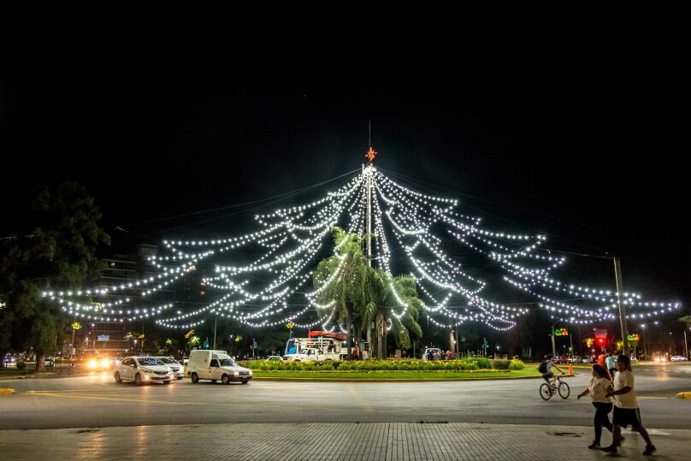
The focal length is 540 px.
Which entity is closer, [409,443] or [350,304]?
[409,443]

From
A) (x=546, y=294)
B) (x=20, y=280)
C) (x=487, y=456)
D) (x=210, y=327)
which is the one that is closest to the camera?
(x=487, y=456)

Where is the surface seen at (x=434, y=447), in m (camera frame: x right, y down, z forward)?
(1.59, 3.86, 9.36)

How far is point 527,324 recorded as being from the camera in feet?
255

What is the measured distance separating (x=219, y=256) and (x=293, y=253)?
27.7 m

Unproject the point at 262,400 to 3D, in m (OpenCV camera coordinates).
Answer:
(-2.88, 5.97, 18.71)

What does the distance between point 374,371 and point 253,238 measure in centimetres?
1108

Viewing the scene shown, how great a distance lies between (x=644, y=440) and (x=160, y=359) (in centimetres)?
2950

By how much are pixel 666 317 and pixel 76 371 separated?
233ft

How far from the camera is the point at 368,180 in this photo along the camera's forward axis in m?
37.1

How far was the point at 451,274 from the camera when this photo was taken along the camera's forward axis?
164 ft

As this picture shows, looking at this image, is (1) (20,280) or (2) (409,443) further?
(1) (20,280)

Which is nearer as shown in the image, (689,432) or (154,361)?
(689,432)

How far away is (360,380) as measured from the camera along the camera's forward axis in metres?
29.5

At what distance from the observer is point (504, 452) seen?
8.85m

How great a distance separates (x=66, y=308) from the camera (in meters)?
45.1

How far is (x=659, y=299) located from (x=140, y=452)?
5748cm

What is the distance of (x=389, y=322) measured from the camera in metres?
36.6

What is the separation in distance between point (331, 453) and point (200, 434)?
3.63 metres

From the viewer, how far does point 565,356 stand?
74.9 metres

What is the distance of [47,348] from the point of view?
141ft

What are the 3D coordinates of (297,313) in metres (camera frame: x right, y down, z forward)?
(-5.34, 9.27, 59.58)

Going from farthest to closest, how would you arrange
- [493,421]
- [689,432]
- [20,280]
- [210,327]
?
1. [210,327]
2. [20,280]
3. [493,421]
4. [689,432]
